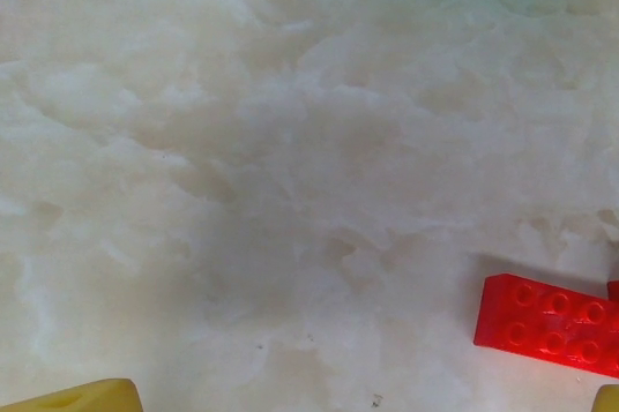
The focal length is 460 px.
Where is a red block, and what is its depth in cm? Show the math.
Location: (529, 317)
Edge pixels: (551, 360), (567, 290)
Size in the image = √((567 − 551)² + (360 − 290)²) = 72 px
True size ≈ 2.9 cm
Depth = focal length × true size ÷ size in the image = 460 × 2.9 ÷ 72 = 18.5 cm
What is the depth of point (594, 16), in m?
0.242
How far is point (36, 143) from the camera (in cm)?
18.8
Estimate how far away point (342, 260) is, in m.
0.199
